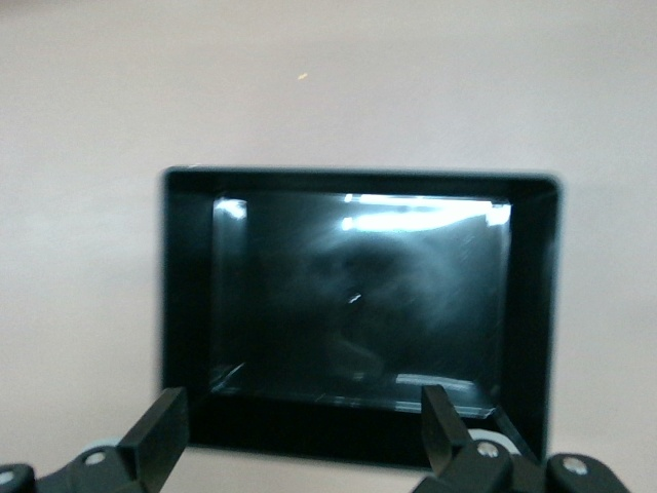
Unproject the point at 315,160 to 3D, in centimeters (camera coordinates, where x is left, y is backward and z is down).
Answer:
(1.6, -41.3, -9.1)

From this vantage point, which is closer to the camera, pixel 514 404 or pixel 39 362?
pixel 514 404

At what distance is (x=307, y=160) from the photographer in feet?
1.360

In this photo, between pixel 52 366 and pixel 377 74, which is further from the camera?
pixel 52 366

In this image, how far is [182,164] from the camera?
43.2 cm

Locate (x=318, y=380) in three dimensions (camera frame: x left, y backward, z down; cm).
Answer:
(1.3, -42.4, 14.1)

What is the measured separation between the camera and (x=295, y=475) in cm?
43.0

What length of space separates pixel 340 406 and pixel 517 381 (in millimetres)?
177

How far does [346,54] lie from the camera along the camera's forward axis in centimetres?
40.6

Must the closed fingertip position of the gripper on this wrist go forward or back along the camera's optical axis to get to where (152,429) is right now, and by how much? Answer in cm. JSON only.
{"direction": "back", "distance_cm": 4.4}

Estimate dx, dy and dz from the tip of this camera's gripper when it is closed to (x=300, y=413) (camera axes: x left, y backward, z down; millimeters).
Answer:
(20, -237, 108)

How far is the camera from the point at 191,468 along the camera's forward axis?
1.462ft

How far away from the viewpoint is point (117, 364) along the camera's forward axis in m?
0.452

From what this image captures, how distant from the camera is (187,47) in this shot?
42.6 cm

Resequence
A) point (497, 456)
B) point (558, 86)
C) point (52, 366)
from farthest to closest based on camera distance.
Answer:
1. point (52, 366)
2. point (558, 86)
3. point (497, 456)

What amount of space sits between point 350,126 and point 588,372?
0.341 m

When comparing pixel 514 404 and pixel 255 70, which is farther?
pixel 255 70

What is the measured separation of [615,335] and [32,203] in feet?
2.105

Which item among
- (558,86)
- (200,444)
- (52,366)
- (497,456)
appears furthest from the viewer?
(52,366)

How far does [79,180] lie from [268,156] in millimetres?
222

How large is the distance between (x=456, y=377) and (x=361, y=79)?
12.59 inches

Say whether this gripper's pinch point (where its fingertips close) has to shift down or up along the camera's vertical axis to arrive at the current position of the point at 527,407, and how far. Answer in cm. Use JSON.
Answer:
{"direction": "down", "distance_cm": 7.8}

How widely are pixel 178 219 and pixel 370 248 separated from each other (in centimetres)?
19.0

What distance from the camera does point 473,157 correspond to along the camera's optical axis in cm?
39.3

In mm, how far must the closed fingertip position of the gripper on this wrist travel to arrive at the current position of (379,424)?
253

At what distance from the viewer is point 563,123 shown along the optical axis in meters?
0.382

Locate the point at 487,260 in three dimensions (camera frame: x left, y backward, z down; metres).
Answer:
(-0.156, -0.396, 0.012)
